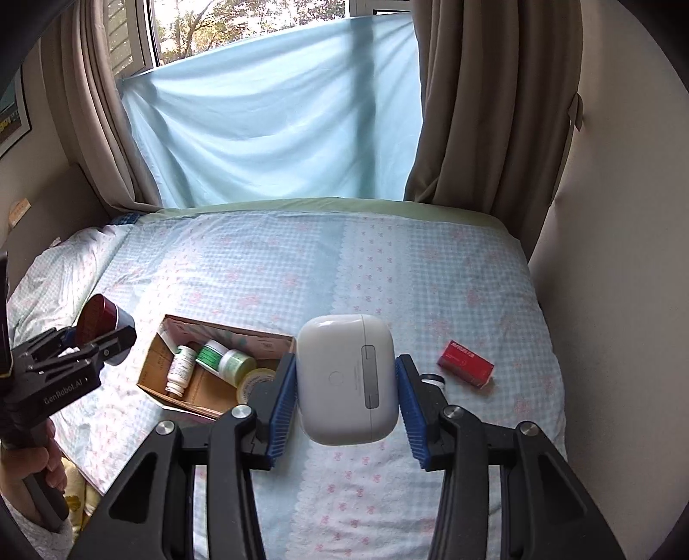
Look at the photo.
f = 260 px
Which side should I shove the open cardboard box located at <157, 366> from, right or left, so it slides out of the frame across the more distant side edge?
left
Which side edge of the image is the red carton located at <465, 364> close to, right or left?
right
